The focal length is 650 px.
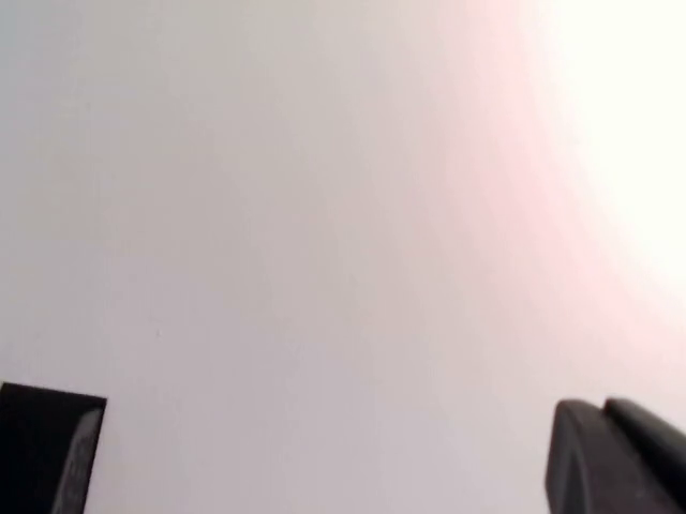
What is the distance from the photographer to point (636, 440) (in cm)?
9.5

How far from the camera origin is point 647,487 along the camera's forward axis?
0.083 metres

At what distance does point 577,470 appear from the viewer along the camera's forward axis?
9.7cm

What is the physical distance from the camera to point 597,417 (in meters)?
0.103

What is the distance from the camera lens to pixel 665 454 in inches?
3.60

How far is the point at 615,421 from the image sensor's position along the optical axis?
102mm

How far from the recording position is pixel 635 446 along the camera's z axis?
0.094 m

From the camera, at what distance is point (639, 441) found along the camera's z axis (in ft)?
0.313
